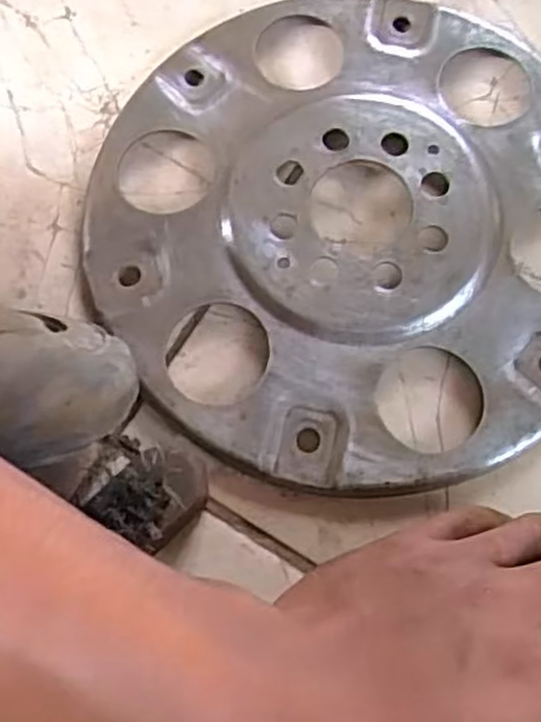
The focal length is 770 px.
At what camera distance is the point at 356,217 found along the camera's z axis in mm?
380

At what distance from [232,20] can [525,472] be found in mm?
277

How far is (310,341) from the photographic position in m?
0.35

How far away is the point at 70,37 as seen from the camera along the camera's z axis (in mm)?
421

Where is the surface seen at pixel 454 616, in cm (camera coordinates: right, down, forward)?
(5.9, 8.1, 25.0)

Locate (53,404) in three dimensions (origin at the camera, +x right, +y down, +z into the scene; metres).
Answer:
(-0.075, 0.015, 0.270)

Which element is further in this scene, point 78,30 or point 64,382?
point 78,30

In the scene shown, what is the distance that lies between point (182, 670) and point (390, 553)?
94 mm

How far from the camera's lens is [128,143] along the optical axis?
39.2 cm

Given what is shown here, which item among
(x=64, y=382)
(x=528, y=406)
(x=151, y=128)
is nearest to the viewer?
(x=64, y=382)

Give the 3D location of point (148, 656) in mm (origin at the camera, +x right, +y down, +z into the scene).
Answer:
(-32, 76, 207)

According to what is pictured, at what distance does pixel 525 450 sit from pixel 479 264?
3.43 inches

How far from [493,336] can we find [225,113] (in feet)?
0.58

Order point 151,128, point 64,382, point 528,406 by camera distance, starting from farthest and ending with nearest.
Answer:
point 151,128 → point 528,406 → point 64,382

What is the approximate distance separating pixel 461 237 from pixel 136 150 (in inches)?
6.72

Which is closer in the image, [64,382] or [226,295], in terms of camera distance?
[64,382]

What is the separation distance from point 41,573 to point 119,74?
29.7cm

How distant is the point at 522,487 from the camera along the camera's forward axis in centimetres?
33.9

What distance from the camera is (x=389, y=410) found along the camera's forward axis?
352 mm

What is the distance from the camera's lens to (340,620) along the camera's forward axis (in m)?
0.25

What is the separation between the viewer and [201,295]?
1.190 feet

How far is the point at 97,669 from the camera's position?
0.20 metres

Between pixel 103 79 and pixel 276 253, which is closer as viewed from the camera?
pixel 276 253
